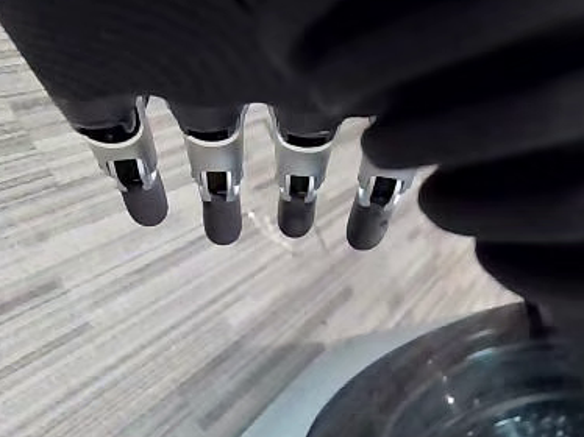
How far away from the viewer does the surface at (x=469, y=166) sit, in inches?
2.7 in, roughly.
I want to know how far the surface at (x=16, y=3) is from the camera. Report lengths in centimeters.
Its depth is about 7.6 cm.
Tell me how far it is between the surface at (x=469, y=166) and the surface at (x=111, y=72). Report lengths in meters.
0.061 m or so.
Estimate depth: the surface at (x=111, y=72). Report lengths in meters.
It's 0.088 m away.
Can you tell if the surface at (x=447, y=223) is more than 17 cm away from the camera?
no
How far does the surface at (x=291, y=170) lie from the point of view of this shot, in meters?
Around 0.162 m.
